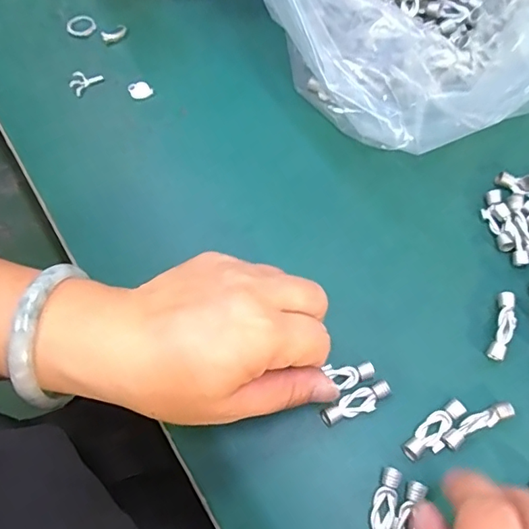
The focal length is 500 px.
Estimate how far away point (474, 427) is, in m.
0.244
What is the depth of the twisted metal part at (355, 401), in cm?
25.7
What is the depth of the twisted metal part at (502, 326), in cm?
26.8
